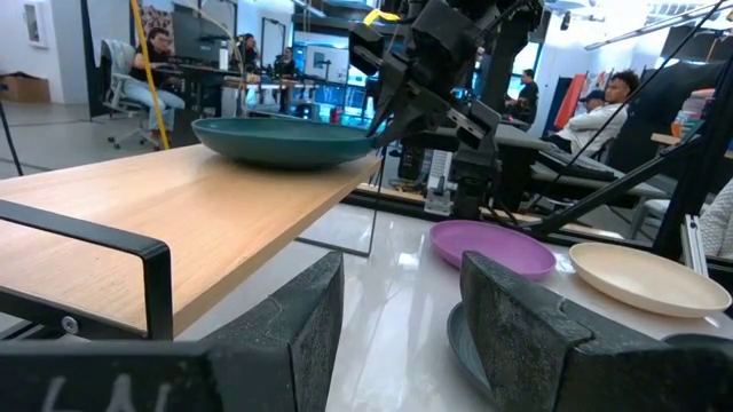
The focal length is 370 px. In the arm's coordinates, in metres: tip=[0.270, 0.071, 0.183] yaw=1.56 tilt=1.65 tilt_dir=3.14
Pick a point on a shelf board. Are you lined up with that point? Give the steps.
Shelf board: at (246, 197)
Spot straight below the gripper: (383, 407)
Error right in the picture ~ -0.104 m
Error up in the picture ~ 0.179 m
Picture right, in the arm's axes = (cos(yaw), sin(yaw)) = (cos(1.56), sin(1.56)) = (0.011, 1.000)
Picture up, in the arm's axes = (-sin(yaw), cos(yaw)) = (-1.000, 0.011)
Move = error right * picture right + error up * picture up = -0.104 * (0.011, 1.000) + 0.179 * (-1.000, 0.011) = (-0.180, -0.102) m
Target = tip + move = (0.270, 0.071) + (-0.180, -0.102) = (0.090, -0.031) m
Length of the move = sqrt((-0.180)**2 + (-0.102)**2) = 0.207 m
Lined up (within 0.02 m)? 0.207 >= 0.02, so no
